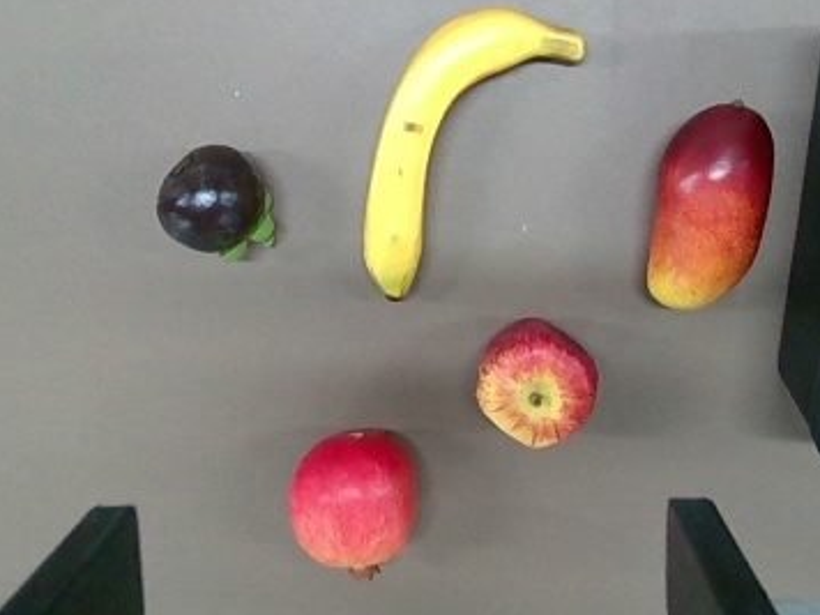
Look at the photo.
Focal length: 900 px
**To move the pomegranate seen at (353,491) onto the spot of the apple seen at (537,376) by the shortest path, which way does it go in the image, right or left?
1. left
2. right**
2. right

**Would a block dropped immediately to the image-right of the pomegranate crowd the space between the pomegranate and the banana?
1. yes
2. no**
1. yes

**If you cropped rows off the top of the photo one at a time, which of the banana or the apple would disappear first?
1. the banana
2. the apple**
1. the banana

